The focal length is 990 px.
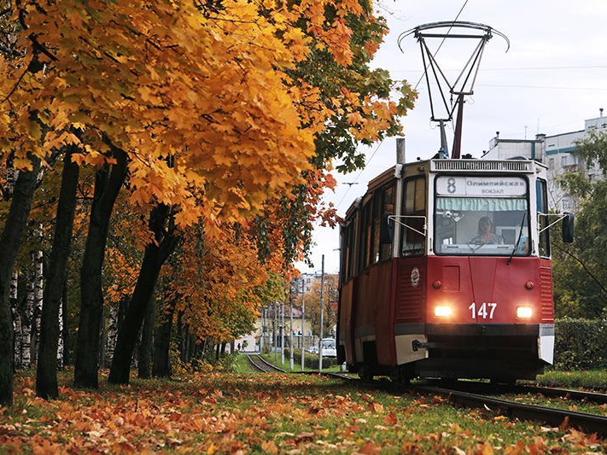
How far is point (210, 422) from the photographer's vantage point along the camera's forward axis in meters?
9.45

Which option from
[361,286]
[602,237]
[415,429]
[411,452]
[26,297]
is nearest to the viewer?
[411,452]

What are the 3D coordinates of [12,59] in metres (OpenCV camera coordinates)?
(-4.05, -2.34, 13.78)

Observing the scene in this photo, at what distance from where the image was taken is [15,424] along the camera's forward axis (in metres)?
8.53

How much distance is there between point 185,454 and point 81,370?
430 inches

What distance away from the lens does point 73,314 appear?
1796 inches

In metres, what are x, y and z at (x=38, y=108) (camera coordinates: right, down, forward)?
(-2.64, -1.19, 9.89)

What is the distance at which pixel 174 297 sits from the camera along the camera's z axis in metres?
29.7

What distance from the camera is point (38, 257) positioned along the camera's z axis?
2740 cm

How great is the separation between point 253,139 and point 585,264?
56.2m

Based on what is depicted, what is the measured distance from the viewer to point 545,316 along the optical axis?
16.0 meters

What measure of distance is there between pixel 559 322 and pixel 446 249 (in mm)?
16537

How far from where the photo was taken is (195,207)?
16.0 metres

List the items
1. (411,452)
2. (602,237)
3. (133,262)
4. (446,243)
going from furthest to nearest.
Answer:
(602,237) > (133,262) > (446,243) > (411,452)

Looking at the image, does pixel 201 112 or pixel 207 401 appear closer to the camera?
pixel 201 112

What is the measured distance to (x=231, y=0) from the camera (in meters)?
11.6

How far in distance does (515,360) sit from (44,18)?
1017cm

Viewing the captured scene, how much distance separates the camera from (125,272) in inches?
1307

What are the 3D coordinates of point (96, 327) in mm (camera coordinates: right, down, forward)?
(-3785, 1822, 18052)

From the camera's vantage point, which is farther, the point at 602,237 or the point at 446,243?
the point at 602,237

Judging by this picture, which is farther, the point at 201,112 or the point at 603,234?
the point at 603,234

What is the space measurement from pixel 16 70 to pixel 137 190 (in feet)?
12.6

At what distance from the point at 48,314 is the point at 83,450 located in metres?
7.37
